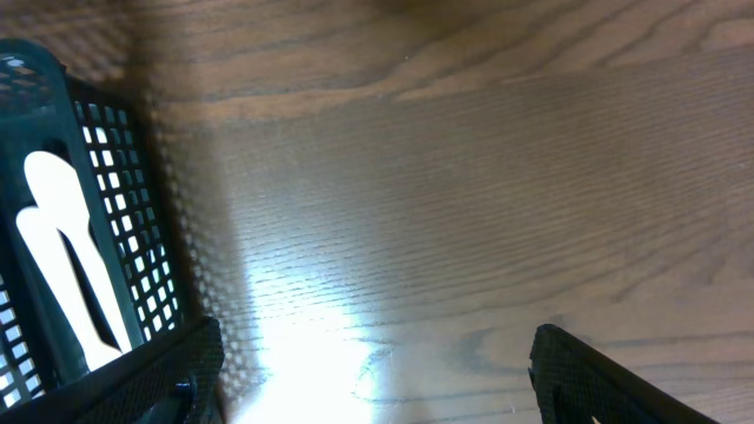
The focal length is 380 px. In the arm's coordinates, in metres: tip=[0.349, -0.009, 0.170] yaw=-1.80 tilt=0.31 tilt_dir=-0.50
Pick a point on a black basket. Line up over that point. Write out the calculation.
Black basket: at (64, 119)
Spot straight below the gripper: (353, 225)
Gap right in the image ≈ -0.135 m
Gap up in the image ≈ 0.065 m
Image right, in the arm's axes = (cos(yaw), sin(yaw)) = (cos(-1.80), sin(-1.80)) = (-0.227, -0.974)
Image up, in the arm's axes = (-sin(yaw), cos(yaw)) = (0.974, -0.227)
Move = gap right × image right + gap up × image up = -0.135 × (-0.227, -0.974) + 0.065 × (0.974, -0.227) = (0.094, 0.117) m
New position = tip + move = (0.349, -0.009) + (0.094, 0.117) = (0.443, 0.108) m
Length of the move = √(0.094² + 0.117²) = 0.150 m
Already lined up (within 0.02 m)? 0.150 ≥ 0.02, so no
